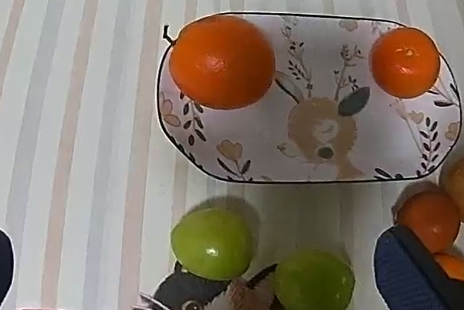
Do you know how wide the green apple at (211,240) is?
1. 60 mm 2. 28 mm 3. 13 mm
1
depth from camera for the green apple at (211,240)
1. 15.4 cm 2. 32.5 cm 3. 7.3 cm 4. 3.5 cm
2
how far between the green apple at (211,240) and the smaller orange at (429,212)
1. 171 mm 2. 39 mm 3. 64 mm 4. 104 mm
1
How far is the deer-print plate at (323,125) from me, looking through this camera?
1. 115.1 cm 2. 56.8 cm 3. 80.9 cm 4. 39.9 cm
4
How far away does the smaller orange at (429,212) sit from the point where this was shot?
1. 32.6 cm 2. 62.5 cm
1
